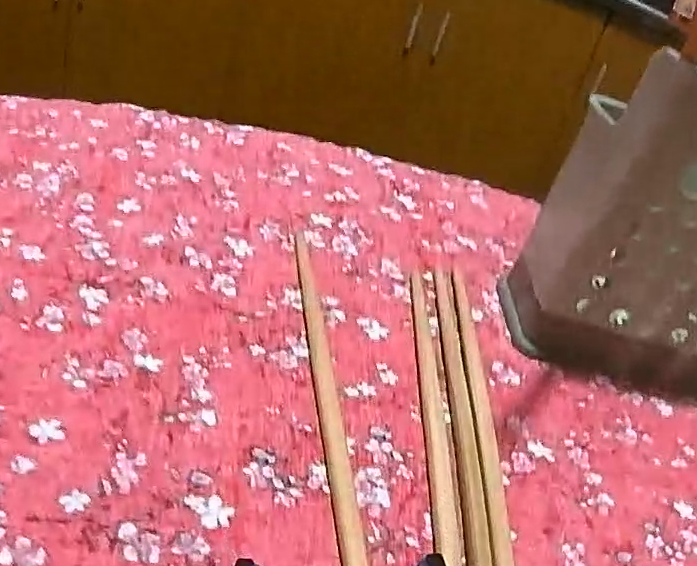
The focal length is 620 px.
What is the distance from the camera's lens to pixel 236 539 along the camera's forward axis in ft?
0.51

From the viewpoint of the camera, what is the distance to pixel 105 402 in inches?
7.12

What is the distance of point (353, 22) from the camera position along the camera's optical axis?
123.5 centimetres

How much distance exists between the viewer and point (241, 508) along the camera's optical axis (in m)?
0.17

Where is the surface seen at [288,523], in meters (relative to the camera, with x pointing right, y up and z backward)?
(-0.017, -0.067, -0.165)

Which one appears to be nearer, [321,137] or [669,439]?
[669,439]

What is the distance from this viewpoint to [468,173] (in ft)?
4.80

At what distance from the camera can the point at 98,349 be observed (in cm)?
19.8

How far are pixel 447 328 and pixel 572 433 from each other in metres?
0.07

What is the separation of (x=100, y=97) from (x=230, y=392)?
1.30m

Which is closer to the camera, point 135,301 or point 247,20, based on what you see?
point 135,301

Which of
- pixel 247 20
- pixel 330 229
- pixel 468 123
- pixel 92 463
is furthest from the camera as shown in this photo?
pixel 468 123

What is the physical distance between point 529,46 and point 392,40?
0.30 metres

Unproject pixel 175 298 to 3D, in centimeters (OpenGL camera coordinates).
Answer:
(-6.5, -0.4, -22.9)

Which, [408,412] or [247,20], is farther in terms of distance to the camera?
[247,20]

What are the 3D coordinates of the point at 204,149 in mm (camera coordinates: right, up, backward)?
(-77, 75, -329)

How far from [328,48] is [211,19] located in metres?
0.25

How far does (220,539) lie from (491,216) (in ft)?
0.83

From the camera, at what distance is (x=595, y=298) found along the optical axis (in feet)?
0.80

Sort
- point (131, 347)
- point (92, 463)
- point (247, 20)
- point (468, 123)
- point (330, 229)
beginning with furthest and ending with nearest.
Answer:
1. point (468, 123)
2. point (247, 20)
3. point (330, 229)
4. point (131, 347)
5. point (92, 463)

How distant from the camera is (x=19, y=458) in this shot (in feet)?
0.51

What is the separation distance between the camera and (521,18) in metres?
1.23

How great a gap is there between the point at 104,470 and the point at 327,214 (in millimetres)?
177
